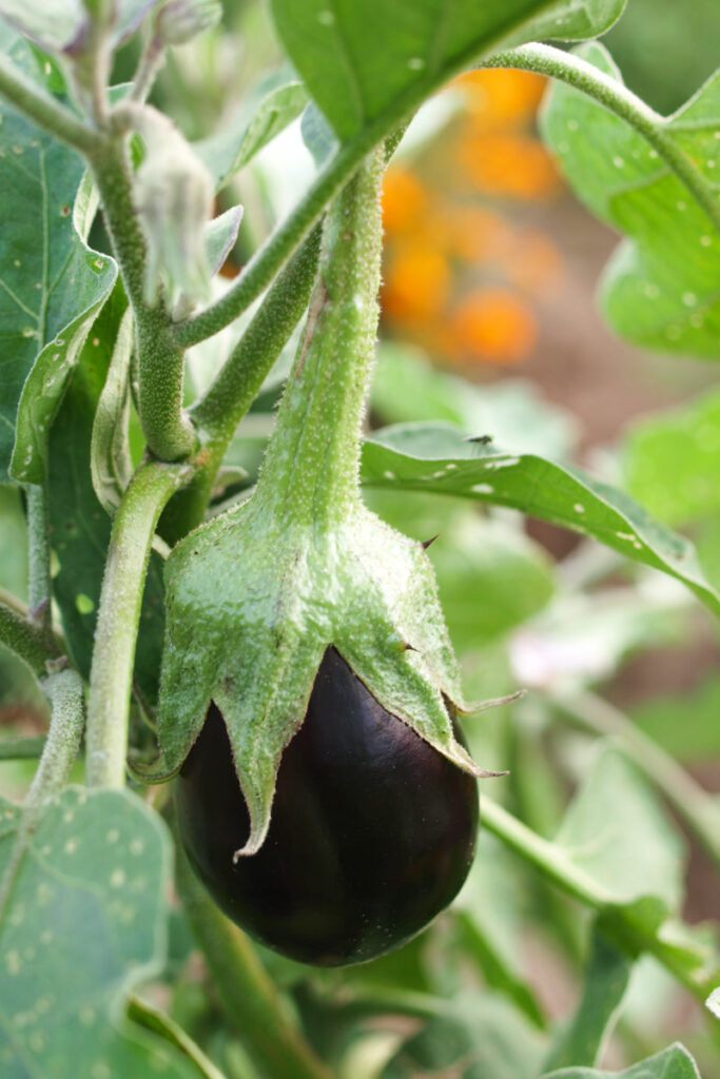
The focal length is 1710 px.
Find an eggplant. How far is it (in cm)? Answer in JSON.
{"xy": [332, 828], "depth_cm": 37.9}
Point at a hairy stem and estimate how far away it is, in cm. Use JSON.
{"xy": [331, 366], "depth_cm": 38.3}
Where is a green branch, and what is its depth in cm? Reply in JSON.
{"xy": [122, 618], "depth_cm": 36.1}
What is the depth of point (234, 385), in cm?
41.1
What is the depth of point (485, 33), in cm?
34.0
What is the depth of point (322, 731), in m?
0.378
